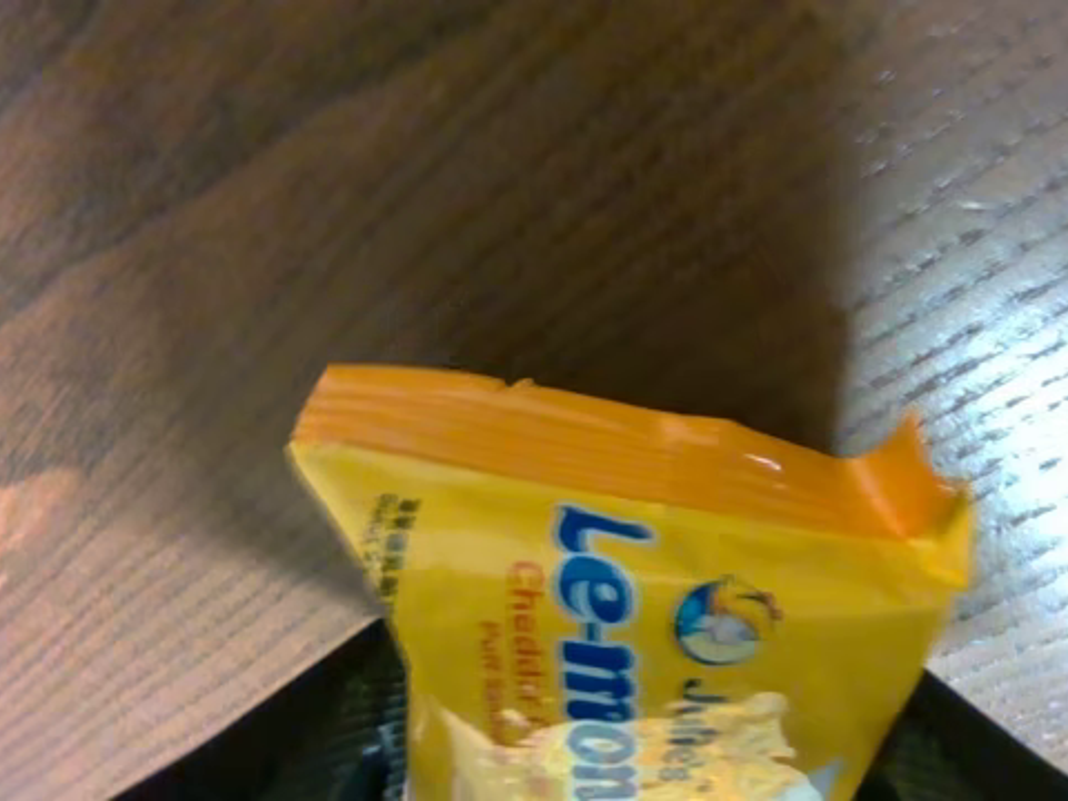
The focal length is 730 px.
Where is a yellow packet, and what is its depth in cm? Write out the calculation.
Location: (668, 581)
Edge pixels: (372, 584), (964, 584)
Apparent span = 964 − 372 = 592 px
True span ≈ 5.4 cm
Depth = focal length × true span ÷ apparent span = 730 × 5.4 ÷ 592 = 6.7 cm
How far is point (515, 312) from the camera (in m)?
0.077
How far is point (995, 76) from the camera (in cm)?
6.2
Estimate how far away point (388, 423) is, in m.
0.066
